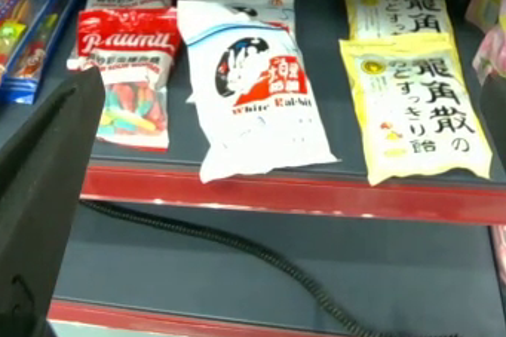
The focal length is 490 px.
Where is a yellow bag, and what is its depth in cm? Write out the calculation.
Pixel: (423, 131)
Endpoints: (358, 121), (467, 97)
Size in the image = sqrt((467 - 358)**2 + (121 - 97)**2) = 112 px
Physical size ~ 12.1 cm
Distance from the camera = focal length * physical size / size in the image = 490 * 12.1 / 112 = 52.9 cm
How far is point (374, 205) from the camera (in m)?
0.492
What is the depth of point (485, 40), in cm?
54.8
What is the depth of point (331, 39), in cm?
60.0
